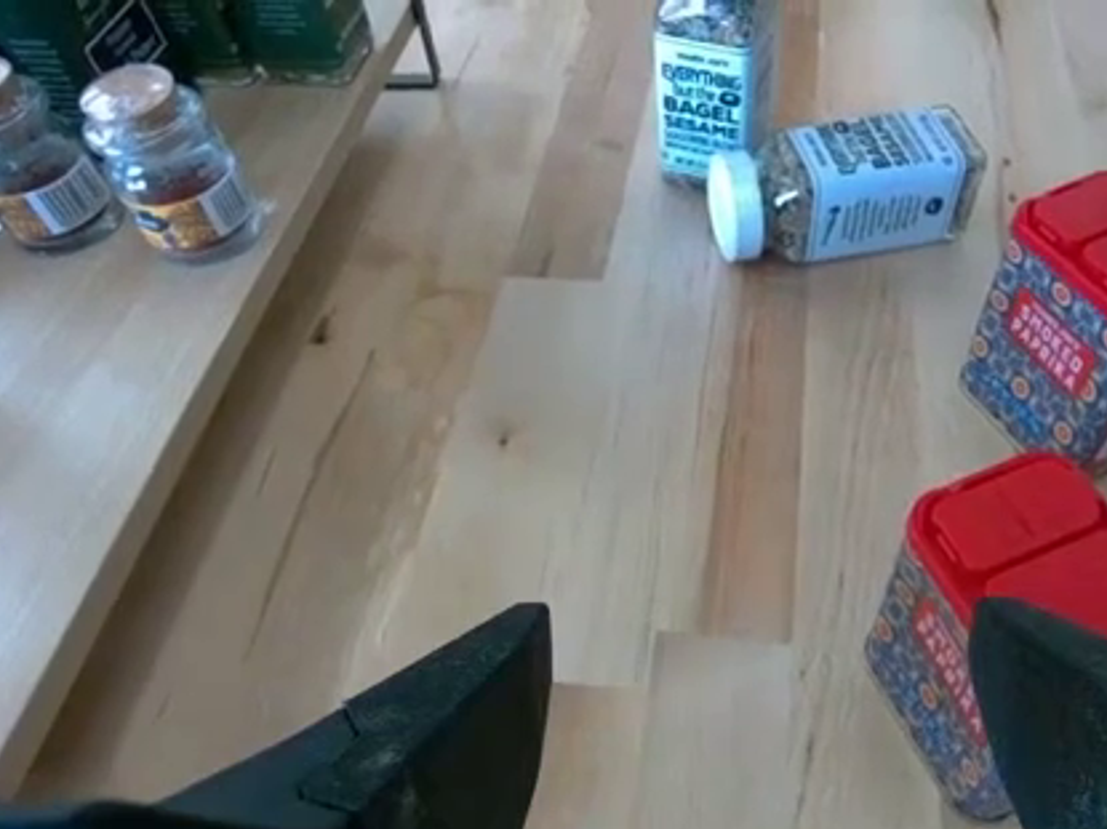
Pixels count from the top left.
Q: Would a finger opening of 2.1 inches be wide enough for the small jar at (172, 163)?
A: Yes
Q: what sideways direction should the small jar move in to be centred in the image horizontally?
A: right
